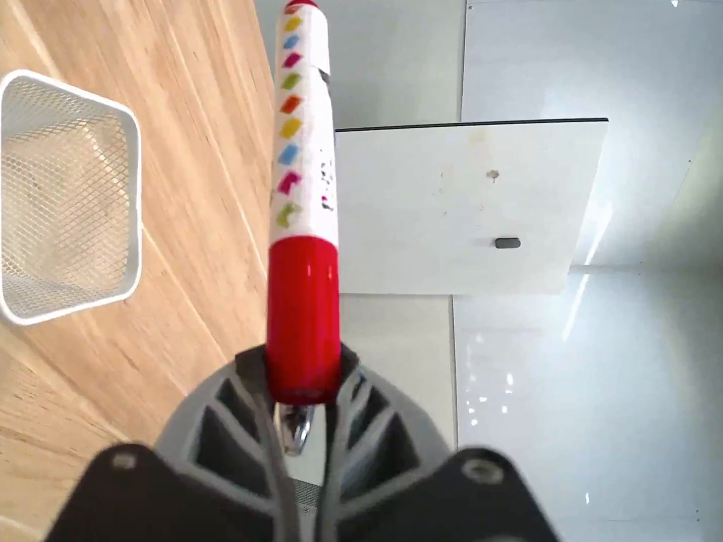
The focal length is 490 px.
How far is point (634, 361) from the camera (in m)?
2.509
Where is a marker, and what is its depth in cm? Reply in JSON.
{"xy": [304, 200], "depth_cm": 11.7}
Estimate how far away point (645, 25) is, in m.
1.870
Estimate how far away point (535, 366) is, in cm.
261.4
